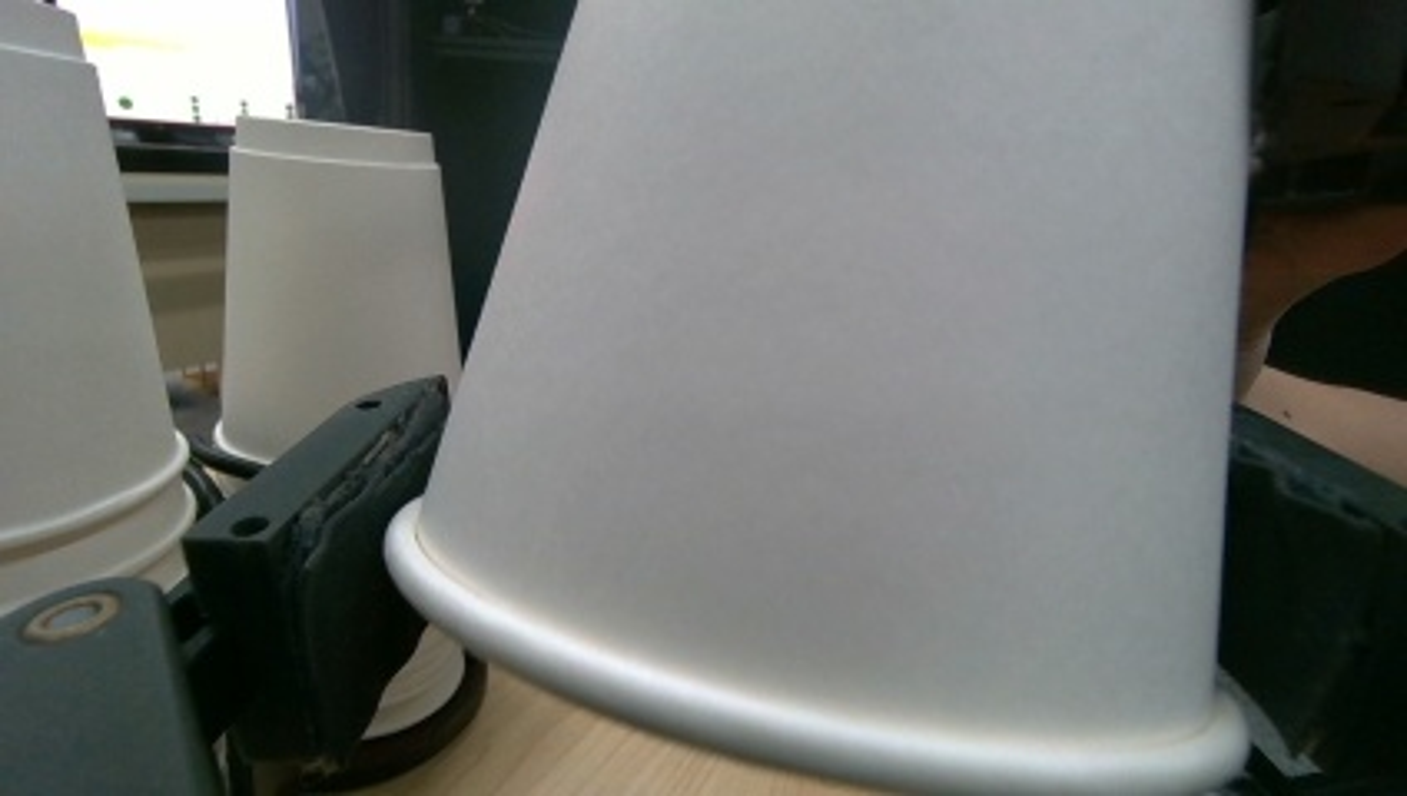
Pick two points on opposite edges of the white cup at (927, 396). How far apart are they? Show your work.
Actual size ≈ 7.5 cm
Edge pixels: (456, 394), (1230, 398)
Size in pixels = sqrt((1230 - 456)^2 + (398 - 394)^2) = 774 px
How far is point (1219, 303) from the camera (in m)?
0.065
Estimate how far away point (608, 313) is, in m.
0.064
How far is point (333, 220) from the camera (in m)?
0.220
